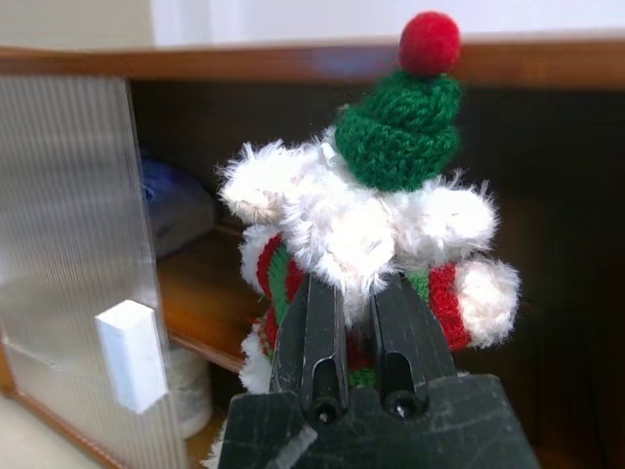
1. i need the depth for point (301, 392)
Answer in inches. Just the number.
2.7
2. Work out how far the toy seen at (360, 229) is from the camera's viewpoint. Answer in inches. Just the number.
3.8
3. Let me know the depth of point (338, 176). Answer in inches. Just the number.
4.1
